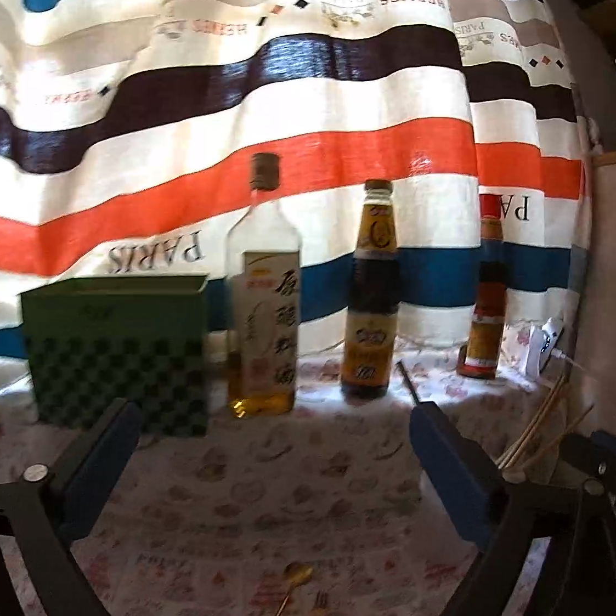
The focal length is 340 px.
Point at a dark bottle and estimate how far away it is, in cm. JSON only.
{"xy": [373, 301], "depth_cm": 34.8}
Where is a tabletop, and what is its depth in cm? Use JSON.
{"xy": [251, 495], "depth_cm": 31.6}
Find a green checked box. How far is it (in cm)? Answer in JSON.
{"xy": [120, 356], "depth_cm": 25.8}
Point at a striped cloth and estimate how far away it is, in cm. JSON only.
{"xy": [175, 122], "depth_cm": 30.7}
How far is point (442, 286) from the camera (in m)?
0.320
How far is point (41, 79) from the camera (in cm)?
28.9
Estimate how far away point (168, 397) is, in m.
0.271
